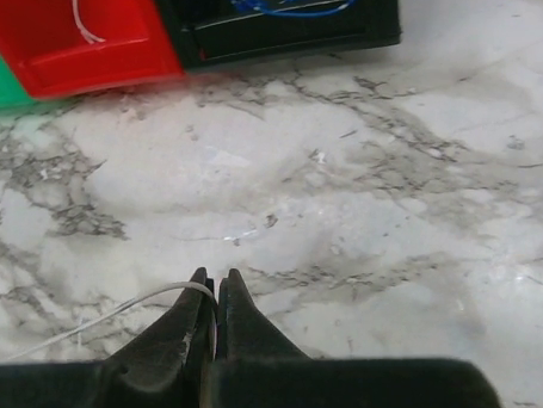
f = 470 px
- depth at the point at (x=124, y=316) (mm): 303
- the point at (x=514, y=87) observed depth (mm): 238
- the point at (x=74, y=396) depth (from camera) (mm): 31
